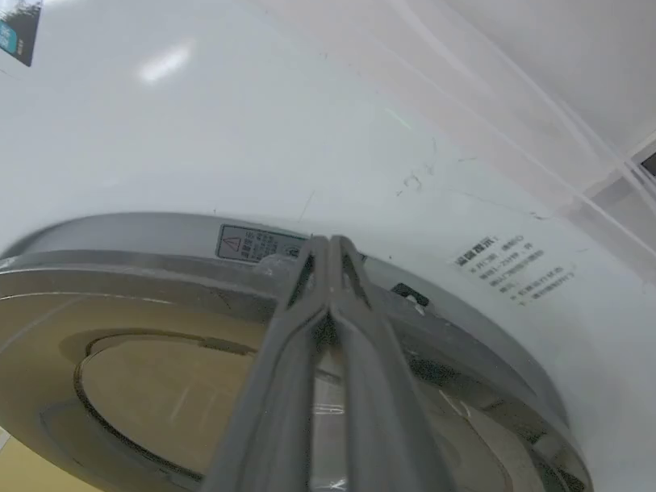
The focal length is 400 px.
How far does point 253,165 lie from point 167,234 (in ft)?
0.193

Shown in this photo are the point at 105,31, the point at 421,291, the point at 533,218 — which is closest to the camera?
the point at 105,31

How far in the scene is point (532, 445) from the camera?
188mm

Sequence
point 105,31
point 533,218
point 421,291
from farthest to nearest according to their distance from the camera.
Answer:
point 421,291 > point 533,218 > point 105,31

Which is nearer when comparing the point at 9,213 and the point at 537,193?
the point at 537,193

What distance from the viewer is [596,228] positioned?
0.167 meters

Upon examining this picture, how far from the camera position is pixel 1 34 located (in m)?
0.148

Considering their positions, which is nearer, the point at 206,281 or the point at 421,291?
the point at 206,281

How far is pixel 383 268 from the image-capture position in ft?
0.619

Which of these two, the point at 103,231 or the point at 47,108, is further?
the point at 103,231

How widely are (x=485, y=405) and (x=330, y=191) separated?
11.2 centimetres

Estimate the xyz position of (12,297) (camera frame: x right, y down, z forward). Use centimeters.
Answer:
(-15.3, 2.5, 18.8)

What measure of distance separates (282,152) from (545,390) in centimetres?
19.6

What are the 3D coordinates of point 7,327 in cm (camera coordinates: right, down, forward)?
(-18.3, 4.7, 22.3)

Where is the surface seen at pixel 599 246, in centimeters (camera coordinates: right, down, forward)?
(11.6, 0.0, 16.9)

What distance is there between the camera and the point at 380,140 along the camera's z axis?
0.489 feet

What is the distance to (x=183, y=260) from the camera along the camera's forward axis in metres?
0.159

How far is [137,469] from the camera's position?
1.415 feet

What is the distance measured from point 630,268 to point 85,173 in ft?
0.835

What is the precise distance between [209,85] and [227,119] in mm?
14

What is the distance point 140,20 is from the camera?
134mm

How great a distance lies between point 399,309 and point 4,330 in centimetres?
22.9

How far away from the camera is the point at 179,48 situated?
13.7cm
